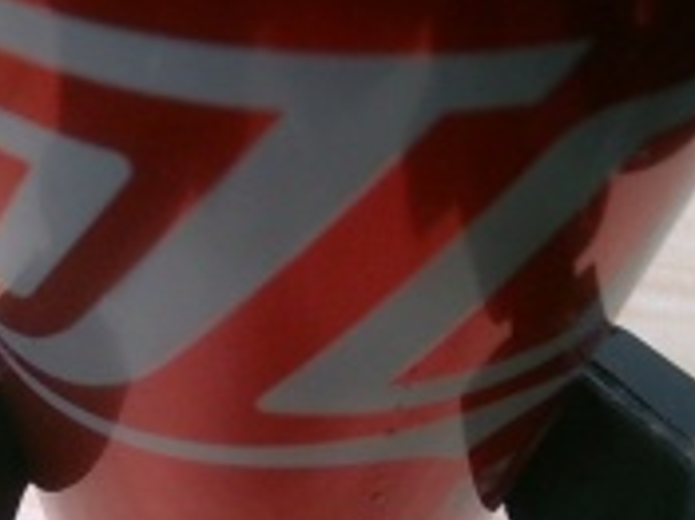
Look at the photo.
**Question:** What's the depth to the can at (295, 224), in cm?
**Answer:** About 4.7 centimetres from the camera.

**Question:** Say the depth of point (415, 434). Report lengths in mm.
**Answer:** Somewhere near 64 millimetres.

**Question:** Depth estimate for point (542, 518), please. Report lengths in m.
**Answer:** Roughly 0.094 metres from the viewpoint.

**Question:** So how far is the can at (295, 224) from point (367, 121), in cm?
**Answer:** It's about 0.7 centimetres.

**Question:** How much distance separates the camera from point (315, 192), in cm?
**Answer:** 4.6 centimetres, roughly.

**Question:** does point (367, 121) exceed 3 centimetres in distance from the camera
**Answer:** yep

